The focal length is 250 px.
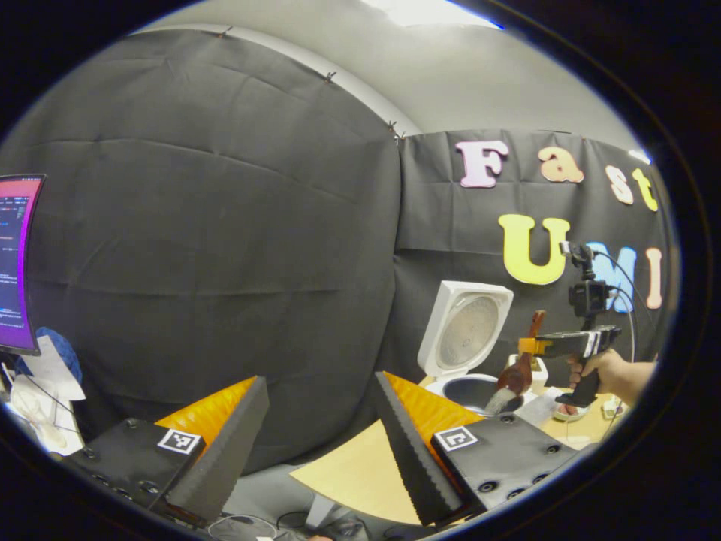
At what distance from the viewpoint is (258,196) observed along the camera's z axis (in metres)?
0.606

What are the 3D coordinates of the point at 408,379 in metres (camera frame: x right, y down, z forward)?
(0.268, 0.619, 1.090)

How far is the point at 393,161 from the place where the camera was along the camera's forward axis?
1.306 metres

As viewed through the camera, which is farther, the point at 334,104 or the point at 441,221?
the point at 441,221

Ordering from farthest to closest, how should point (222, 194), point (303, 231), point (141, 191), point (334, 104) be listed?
1. point (334, 104)
2. point (303, 231)
3. point (222, 194)
4. point (141, 191)

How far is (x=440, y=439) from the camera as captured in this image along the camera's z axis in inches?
2.62

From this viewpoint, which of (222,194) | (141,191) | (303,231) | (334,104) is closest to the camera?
(141,191)

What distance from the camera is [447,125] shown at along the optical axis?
260.1cm

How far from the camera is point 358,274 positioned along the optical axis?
1037 millimetres

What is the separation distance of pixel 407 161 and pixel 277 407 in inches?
63.22

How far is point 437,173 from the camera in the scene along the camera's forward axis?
47.91 inches

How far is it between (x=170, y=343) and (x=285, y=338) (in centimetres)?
38.4

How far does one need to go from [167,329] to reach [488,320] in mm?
804

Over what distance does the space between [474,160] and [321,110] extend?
0.840m

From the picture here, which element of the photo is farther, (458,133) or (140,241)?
(458,133)

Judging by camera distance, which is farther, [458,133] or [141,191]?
[458,133]

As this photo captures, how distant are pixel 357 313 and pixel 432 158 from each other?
108.1 cm

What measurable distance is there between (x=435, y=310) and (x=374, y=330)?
670 millimetres

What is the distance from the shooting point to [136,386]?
0.329m

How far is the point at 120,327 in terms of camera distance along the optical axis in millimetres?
314

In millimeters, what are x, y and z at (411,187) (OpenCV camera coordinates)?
(310, -540, 1304)

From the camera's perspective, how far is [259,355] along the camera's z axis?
25.80 inches

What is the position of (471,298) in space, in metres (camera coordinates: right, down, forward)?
(0.254, 0.070, 0.503)
